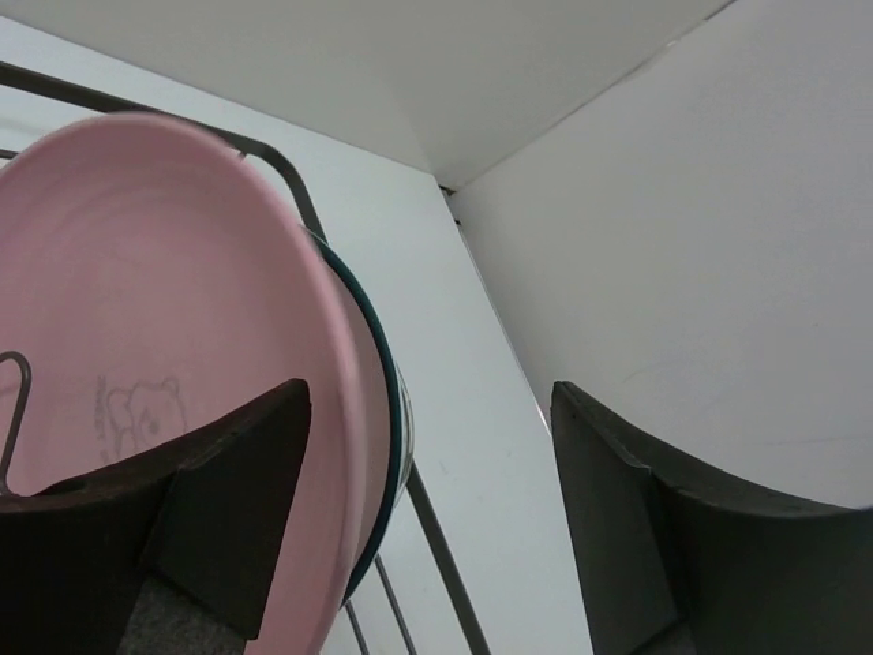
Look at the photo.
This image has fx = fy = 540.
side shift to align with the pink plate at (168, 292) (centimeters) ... left by 8.9
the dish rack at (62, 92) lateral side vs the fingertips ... left
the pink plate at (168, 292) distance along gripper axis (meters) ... 0.041
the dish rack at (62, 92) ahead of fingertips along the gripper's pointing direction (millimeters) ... 122
